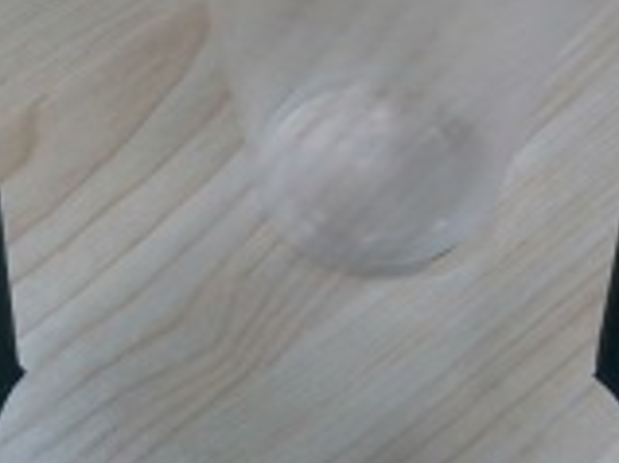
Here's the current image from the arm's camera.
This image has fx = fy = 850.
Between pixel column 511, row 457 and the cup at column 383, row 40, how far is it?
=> In the real scene, the cup at column 383, row 40 and pixel column 511, row 457 are separated by 7.9 cm, point to point.
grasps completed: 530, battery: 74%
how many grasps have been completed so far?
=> 530 grasps have been completed.
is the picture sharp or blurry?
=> it's pretty blurry, with soft detail all over.
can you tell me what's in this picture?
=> a clear, see-through object that looks like a plastic cup is on a light wood-grain surface, with dark gripper tips at the left and right edges.
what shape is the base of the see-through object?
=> it looks round.
